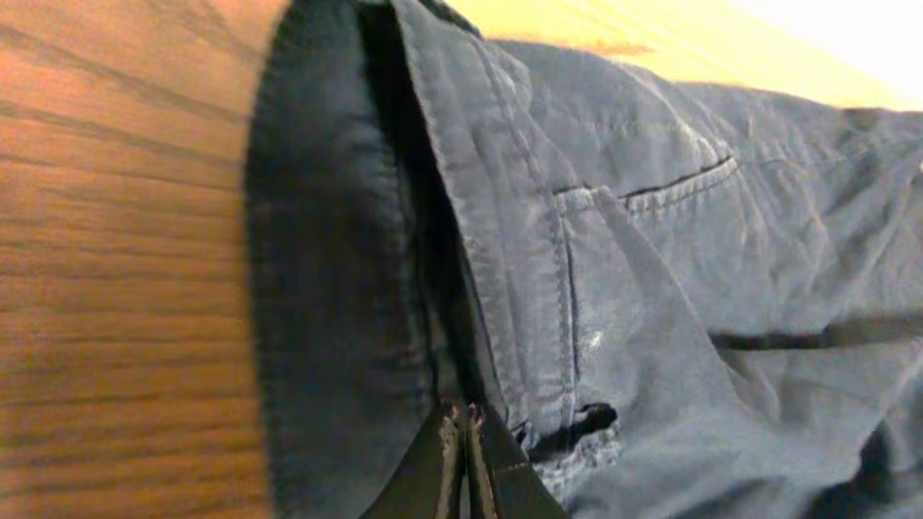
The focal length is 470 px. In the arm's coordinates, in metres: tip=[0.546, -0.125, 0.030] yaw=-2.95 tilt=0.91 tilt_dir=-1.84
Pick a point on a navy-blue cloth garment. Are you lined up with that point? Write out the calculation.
Navy-blue cloth garment: at (579, 242)
Spot straight below the gripper: (403, 424)
Gap right in the image ≈ 0.029 m
Gap up in the image ≈ 0.042 m
Image right, in the arm's axes = (cos(yaw), sin(yaw)) = (cos(-2.95), sin(-2.95)) = (-0.982, -0.190)
Image up, in the arm's axes = (-sin(yaw), cos(yaw)) = (0.190, -0.982)
Move = gap right × image right + gap up × image up = 0.029 × (-0.982, -0.190) + 0.042 × (0.190, -0.982) = (-0.020, -0.047) m
New position = tip + move = (0.546, -0.125) + (-0.020, -0.047) = (0.526, -0.172) m
Distance to move = √((-0.020)² + (-0.047)²) = 0.051 m
Lined up (within 0.02 m)? 0.051 ≥ 0.02, so no
